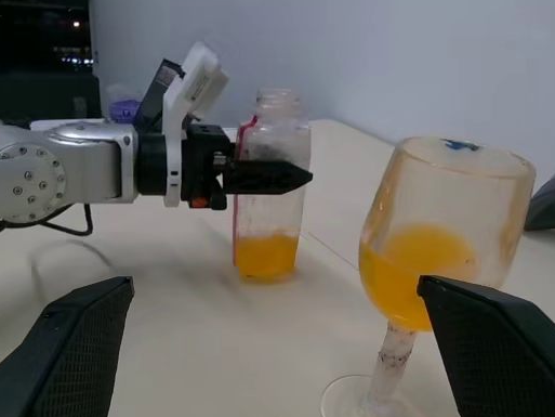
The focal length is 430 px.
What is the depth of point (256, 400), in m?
0.276
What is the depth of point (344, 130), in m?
0.809
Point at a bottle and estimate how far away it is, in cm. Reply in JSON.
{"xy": [266, 226], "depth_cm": 36.8}
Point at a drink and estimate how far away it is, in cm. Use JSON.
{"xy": [418, 249], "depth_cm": 18.8}
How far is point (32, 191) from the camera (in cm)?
28.0
